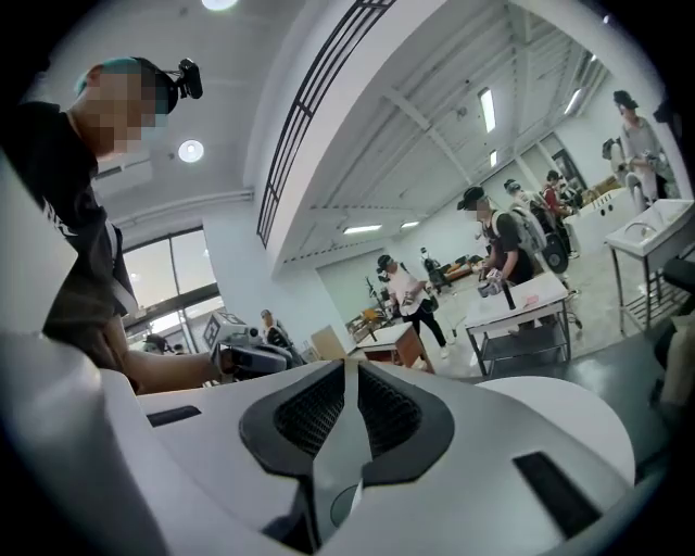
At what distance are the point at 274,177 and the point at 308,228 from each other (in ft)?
3.739

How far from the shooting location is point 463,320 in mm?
2576

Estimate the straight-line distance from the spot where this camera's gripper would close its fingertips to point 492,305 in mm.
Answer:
1367

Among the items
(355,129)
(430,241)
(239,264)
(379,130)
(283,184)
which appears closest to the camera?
(355,129)

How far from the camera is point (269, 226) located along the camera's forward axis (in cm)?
318.5

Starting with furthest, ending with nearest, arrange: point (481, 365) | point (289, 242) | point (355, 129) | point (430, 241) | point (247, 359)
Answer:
point (430, 241) → point (289, 242) → point (355, 129) → point (481, 365) → point (247, 359)

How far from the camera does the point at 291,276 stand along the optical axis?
4.057m

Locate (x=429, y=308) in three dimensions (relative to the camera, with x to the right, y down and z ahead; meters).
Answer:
(1.088, 0.369, 2.072)

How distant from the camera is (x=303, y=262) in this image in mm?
4388

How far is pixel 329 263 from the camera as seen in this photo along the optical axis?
16.068ft

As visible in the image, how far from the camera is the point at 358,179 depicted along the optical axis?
2393 mm

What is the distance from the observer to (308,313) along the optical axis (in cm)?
396.9

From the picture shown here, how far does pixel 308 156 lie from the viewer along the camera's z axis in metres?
1.543

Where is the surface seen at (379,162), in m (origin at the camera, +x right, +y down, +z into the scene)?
(0.470, -1.818, 2.164)

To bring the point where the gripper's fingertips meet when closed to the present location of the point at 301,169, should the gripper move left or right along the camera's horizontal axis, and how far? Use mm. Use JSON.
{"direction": "left", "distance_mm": 557}

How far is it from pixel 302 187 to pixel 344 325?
11.703 ft

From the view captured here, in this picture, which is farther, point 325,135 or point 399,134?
point 399,134

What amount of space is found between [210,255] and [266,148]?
8.561ft

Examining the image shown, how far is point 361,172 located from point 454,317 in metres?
3.145

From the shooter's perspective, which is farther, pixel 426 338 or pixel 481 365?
pixel 426 338

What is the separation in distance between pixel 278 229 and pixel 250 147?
212.0 cm

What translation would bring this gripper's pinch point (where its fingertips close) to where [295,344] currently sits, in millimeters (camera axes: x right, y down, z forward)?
(-1193, 1387, 3410)

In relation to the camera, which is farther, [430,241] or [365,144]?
[430,241]

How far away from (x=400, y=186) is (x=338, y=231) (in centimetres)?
177.6

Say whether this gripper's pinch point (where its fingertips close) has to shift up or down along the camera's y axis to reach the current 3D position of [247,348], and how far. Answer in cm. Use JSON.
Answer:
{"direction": "down", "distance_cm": 6.6}

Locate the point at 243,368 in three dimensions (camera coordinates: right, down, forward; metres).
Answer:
(-0.181, 0.150, 0.236)

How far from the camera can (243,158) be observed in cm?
294.4
